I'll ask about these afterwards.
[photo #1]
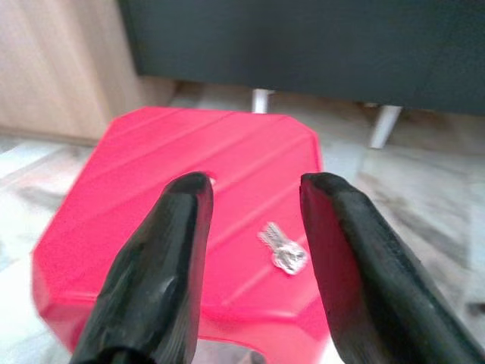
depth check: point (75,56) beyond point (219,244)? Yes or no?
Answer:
yes
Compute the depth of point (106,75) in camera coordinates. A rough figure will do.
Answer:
752 mm
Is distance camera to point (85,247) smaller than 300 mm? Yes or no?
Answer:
yes
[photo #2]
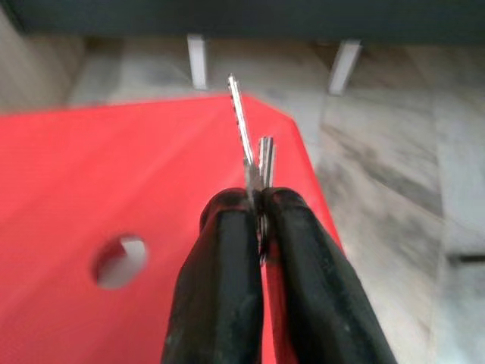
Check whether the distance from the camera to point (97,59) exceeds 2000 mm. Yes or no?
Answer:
no
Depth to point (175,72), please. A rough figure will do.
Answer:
895 mm
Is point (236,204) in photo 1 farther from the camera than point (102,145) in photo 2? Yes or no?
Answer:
yes
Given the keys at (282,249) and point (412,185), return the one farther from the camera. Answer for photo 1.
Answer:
point (412,185)
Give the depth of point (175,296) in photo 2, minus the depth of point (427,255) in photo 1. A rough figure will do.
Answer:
-670 mm
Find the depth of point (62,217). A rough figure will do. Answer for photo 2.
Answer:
163 mm
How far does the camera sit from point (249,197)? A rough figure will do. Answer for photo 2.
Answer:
94 mm
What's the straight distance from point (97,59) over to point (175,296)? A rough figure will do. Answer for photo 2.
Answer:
1024 mm
